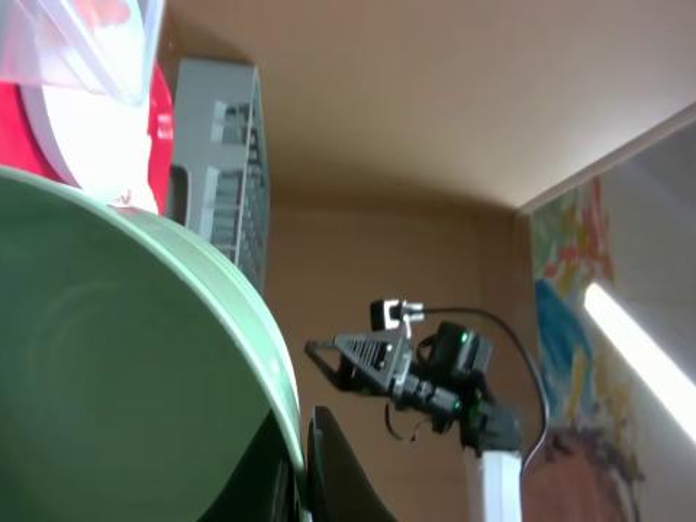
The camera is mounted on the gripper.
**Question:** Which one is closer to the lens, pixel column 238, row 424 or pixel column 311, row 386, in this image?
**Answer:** Pixel column 238, row 424, I think.

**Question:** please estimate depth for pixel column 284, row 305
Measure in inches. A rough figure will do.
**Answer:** It's roughly 46 inches from the lens.

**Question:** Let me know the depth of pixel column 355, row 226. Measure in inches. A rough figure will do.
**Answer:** The depth is 49 inches.

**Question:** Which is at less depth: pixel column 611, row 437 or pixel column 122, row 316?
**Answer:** Pixel column 122, row 316 is closer.

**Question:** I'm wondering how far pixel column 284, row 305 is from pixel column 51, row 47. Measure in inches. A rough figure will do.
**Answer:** Around 41 inches, point to point.

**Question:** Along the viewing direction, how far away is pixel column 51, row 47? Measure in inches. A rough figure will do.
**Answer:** It's roughly 6 inches from the lens.

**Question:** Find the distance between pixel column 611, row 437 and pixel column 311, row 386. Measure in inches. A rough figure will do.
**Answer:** About 43 inches.

